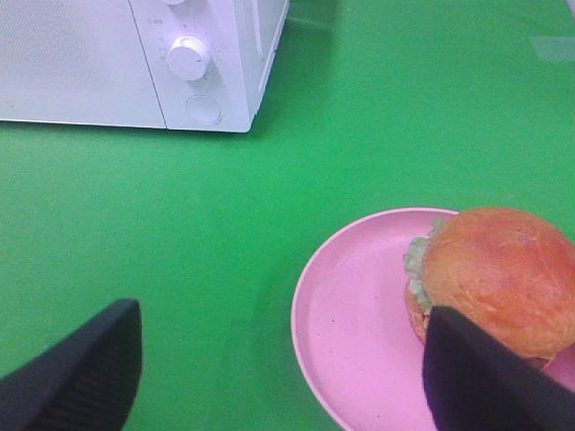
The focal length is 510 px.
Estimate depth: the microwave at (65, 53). 0.480 meters, roughly.
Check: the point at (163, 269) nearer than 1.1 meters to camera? Yes
